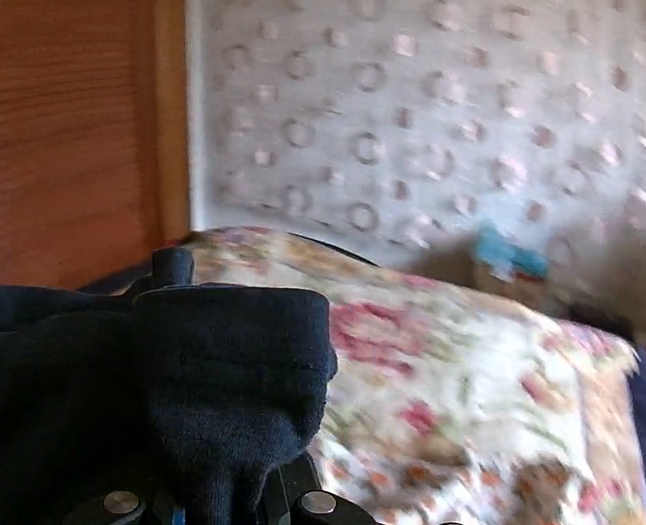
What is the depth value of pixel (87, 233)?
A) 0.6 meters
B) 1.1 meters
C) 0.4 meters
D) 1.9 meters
B
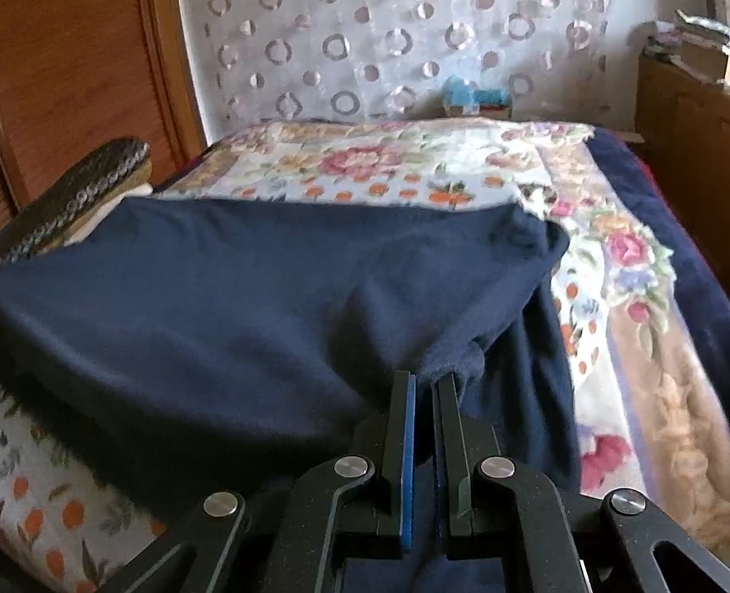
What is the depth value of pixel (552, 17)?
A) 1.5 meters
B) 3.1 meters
A
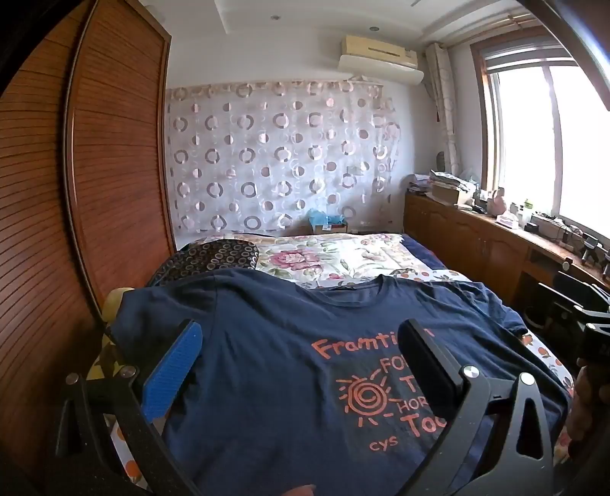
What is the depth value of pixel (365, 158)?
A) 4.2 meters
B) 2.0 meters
B
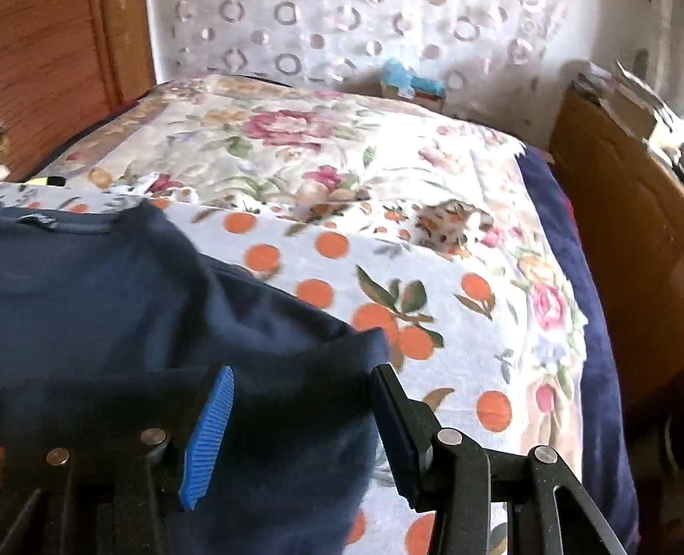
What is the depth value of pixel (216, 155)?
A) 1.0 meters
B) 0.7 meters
B
